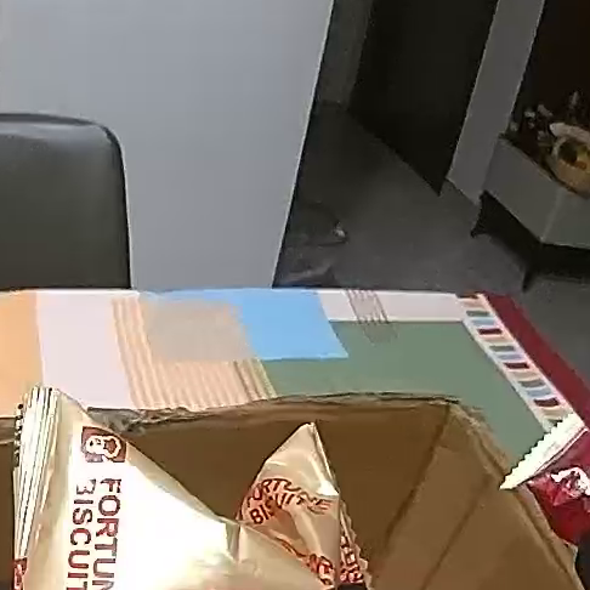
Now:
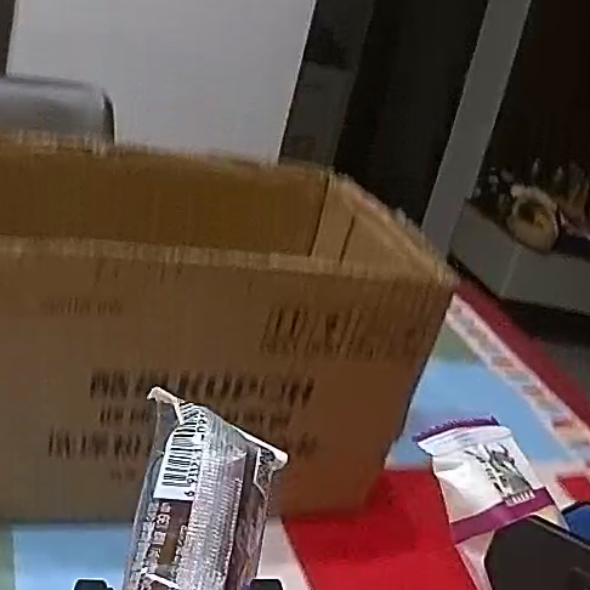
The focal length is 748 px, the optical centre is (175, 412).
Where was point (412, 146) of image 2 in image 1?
[437, 80]
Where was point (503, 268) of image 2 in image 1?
[544, 212]
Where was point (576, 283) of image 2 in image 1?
out of view
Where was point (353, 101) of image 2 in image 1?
[372, 24]
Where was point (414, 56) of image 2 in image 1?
out of view
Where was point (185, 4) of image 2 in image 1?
out of view
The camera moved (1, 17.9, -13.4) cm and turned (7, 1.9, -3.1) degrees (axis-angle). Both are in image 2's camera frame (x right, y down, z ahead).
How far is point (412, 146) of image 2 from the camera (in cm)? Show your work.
Match in image 1: (437, 80)
Lens distortion: too large to triangulate
Depth ≈ 294.5 cm
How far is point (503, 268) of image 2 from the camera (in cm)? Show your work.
Match in image 1: (544, 212)
Lens distortion: too large to triangulate
Depth ≈ 229.9 cm
